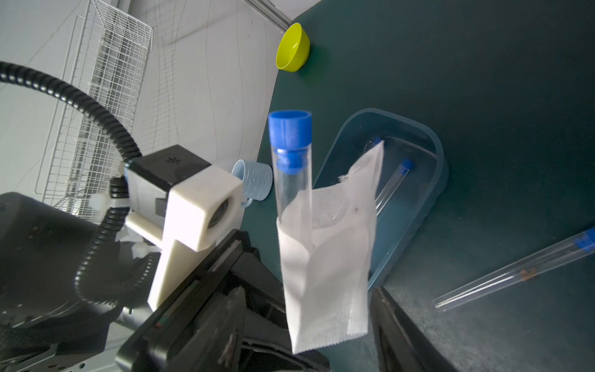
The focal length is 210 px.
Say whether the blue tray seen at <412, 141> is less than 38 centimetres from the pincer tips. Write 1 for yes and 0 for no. 1
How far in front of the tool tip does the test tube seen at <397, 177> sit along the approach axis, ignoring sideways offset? I'd say 8.7 inches.
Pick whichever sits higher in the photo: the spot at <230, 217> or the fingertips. The spot at <230, 217> is higher in the photo.
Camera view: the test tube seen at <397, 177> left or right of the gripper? Going by the photo, right.
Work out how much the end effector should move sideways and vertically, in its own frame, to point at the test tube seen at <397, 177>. Go 5.4 inches right and 1.8 inches down.
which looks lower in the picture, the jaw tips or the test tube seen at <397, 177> The jaw tips are lower in the picture.
